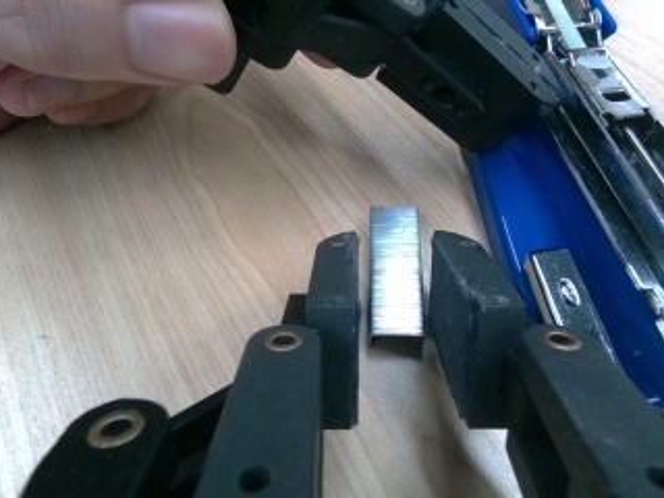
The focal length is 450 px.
How long is the staple strip at 395,272, measured along its longest visible side (millimetres)?
Answer: around 29 millimeters
Before I do anything, I need to know how wide the staple strip at 395,272 is. I need it in millimetres.
Answer: around 11 millimeters
